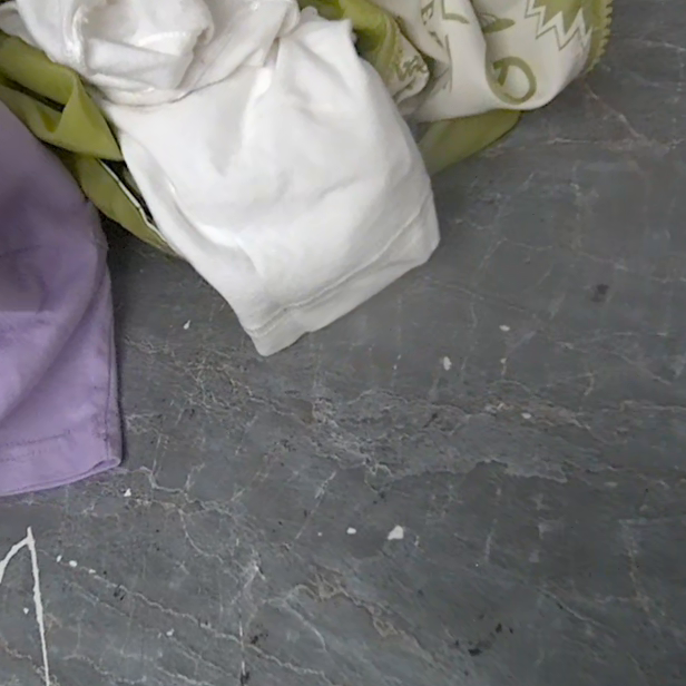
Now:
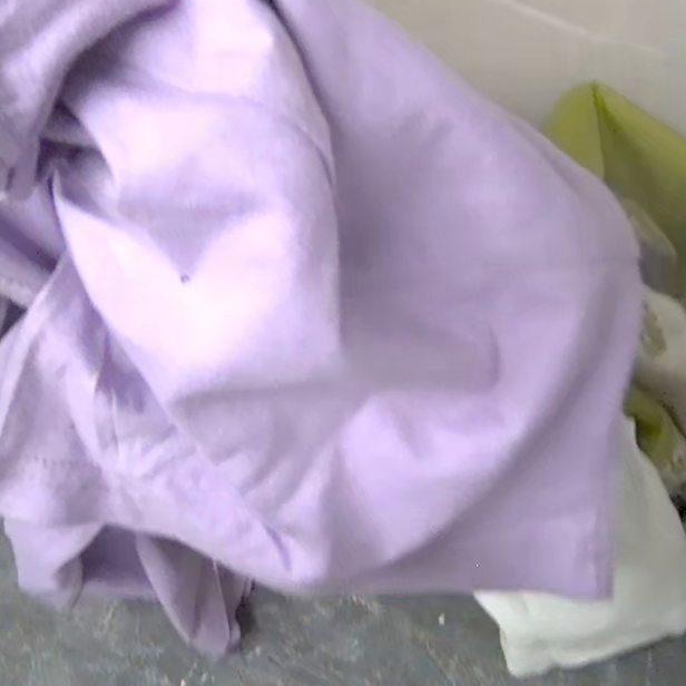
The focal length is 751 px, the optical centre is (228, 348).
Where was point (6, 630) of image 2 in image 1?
out of view
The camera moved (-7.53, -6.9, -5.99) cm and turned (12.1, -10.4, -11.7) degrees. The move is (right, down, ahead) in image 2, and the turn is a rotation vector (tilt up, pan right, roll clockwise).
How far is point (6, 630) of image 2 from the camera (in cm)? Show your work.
Same point in image 1: out of view, so can't triangulate
Estimated depth ≈ 47.9 cm
